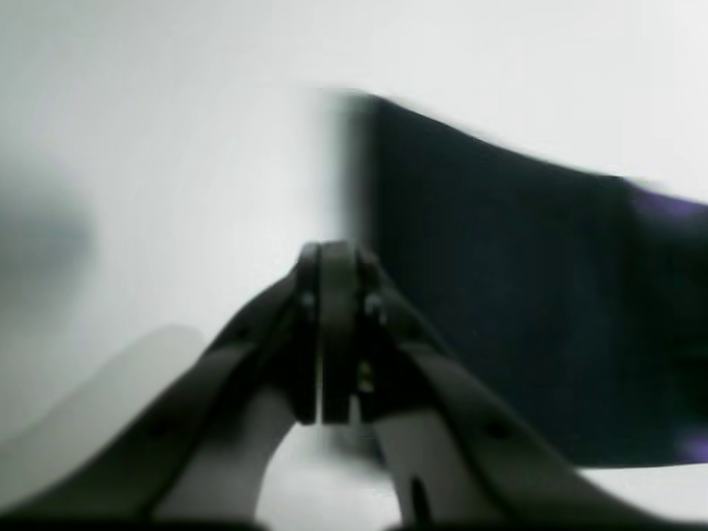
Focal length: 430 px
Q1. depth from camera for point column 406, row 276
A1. Around 21.7 centimetres

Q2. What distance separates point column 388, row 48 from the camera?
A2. Around 23.4 centimetres

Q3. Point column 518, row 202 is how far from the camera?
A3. Around 25.4 centimetres

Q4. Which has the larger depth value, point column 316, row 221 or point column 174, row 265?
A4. Point column 316, row 221

